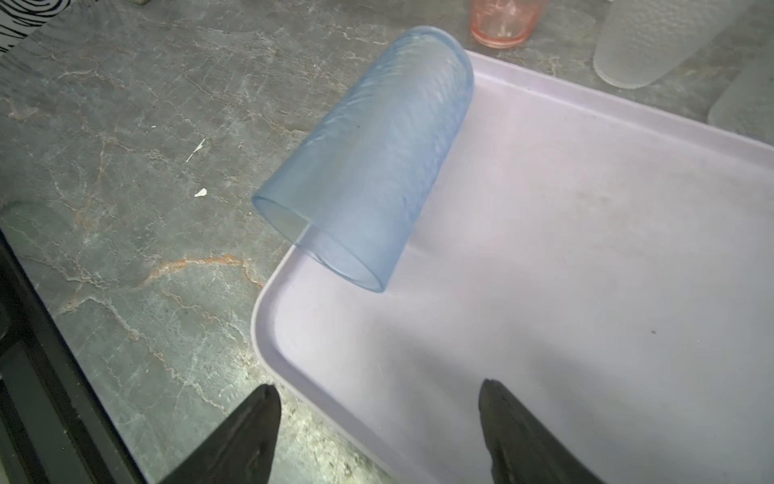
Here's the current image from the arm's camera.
[INFO] end effector centering move for the tall blue ribbed tumbler at (342,199): 15 millimeters left / 47 millimeters up
[INFO] approach-axis distance from the gripper tips to the pale lilac plastic tray at (581,281): 77 millimeters
[INFO] forward distance from the fingertips along the tool axis to the tall blue ribbed tumbler at (342,199): 59 millimeters
[INFO] the pale lilac plastic tray at (581,281) left-right relation to gripper: right
